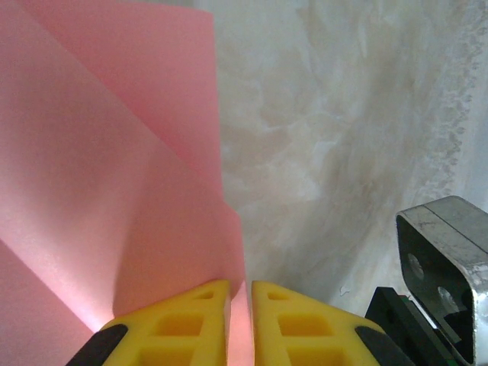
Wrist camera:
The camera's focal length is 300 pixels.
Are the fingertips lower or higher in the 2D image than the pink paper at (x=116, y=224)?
lower
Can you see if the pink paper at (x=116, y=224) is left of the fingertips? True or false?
true
